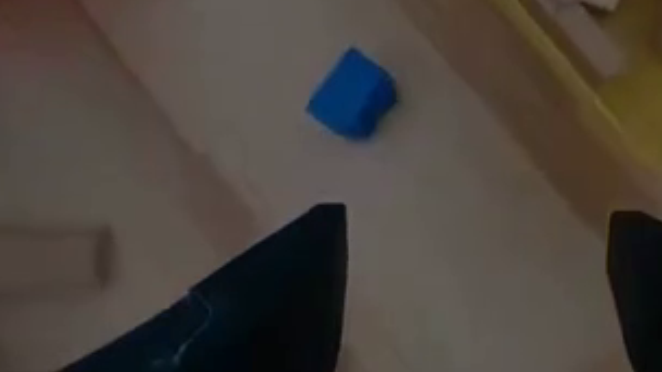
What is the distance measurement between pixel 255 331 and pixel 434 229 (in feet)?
0.793

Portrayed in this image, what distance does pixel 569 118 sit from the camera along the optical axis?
29.4 cm

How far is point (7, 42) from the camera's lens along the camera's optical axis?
34.9 centimetres

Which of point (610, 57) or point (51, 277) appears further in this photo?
point (51, 277)

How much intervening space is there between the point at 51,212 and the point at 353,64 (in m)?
0.161

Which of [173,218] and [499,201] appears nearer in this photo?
[499,201]

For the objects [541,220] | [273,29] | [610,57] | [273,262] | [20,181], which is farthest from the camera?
[20,181]

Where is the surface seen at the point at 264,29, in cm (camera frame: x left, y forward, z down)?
(3.0, 32.2, -7.2)

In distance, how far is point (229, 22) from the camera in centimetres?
32.6

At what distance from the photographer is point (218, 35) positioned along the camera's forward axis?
1.072 ft

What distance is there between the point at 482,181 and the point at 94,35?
19.2 centimetres

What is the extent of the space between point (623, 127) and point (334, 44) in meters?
0.132

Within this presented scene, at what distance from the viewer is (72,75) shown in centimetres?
34.2

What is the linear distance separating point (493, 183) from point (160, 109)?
0.154 m

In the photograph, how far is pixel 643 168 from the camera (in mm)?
287

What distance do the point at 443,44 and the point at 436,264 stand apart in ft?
0.314

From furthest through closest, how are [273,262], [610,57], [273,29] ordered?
[273,29], [610,57], [273,262]

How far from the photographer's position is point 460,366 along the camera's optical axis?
304mm

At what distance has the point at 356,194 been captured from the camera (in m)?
0.313

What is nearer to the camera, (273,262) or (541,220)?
(273,262)

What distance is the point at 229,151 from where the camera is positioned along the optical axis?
325 mm

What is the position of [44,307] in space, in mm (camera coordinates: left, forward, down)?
(127, 343, 54)

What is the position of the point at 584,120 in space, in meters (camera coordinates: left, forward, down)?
(-0.109, 0.292, -0.028)
